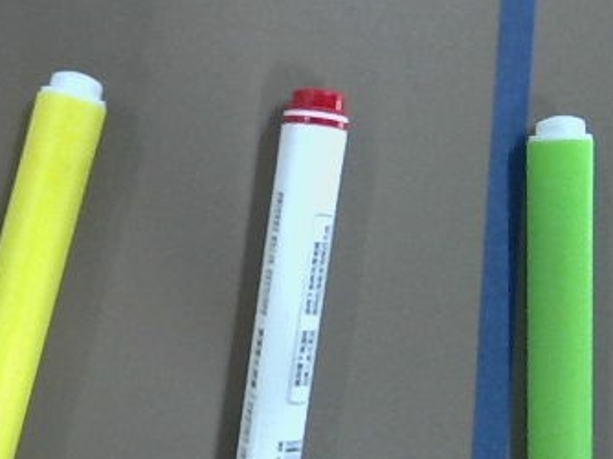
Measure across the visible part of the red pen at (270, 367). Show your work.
True span ~ 1.4 cm
Opposite edges: (249, 364), (311, 373)
Apparent span = sqrt((311 - 249)**2 + (373 - 364)**2) = 63 px
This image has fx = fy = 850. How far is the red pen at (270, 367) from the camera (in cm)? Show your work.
Distance from the camera = focal length * true span / apparent span = 850 * 1.4 / 63 = 18.9 cm
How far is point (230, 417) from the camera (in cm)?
20.8
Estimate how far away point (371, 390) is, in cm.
21.5
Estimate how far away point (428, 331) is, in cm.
21.7
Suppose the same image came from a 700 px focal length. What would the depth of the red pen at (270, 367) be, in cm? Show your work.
Distance from the camera = focal length * true span / apparent span = 700 * 1.4 / 63 = 15.6 cm
